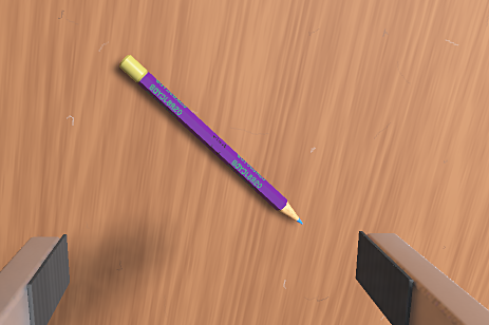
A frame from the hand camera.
distance gripper fingertips→the pencil?
9.7 centimeters
Lateral shift needed to align the end effector with the spot at x=420, y=55?
right by 11.3 centimeters
Compute the distance along the gripper's forward axis from the finger tips to the spot at x=185, y=287.
10.5 centimeters
